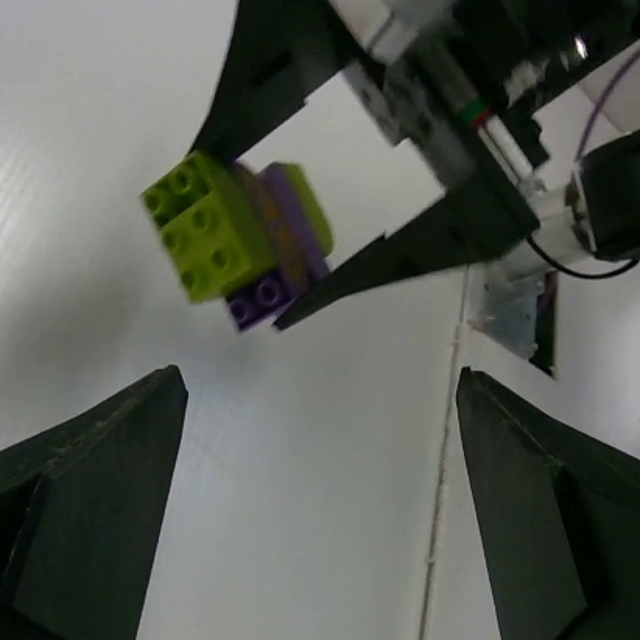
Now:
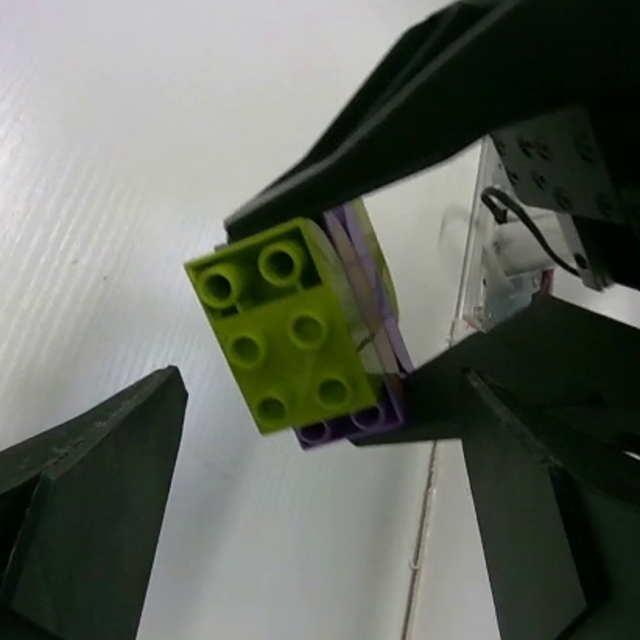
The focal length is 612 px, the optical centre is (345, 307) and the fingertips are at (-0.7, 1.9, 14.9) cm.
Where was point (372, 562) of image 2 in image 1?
[387, 556]
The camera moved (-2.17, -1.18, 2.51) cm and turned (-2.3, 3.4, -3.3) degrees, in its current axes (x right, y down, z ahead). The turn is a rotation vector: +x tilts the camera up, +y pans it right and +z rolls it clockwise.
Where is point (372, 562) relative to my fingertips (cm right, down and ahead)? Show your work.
Same point in image 1: (387, 556)
Lens distortion: small
Without the rotation = (387, 556) rotated by (2.3, -3.4, 3.3) degrees = (337, 528)
Parallax in x = 337 − 372 = -35 px
Pixels from centre = 337 − 345 = -8 px
Depth = (focal length × move right − pixels from centre × move ahead) / parallax = (612 × (-2.17) − (-8) × 2.51) / (-35) = (-1328.04 − (-20.08)) / (-35) = -1307.96 / (-35) = 37.4 cm
Right of the camera = (x − centre x) × depth / focal length = (372 − 345) × 37.4 / 612 = 1.6 cm
Down from the camera = (y − centre y) × depth / focal length = (562 − 307) × 37.4 / 612 = 15.6 cm
From the fingertips = (right, down, depth) − fingertips = (1.6, 15.6, 37.4) − (-0.7, 1.9, 14.9) = (2.3, 13.7, 22.5) cm
Would the fingertips close on that exact spot? no
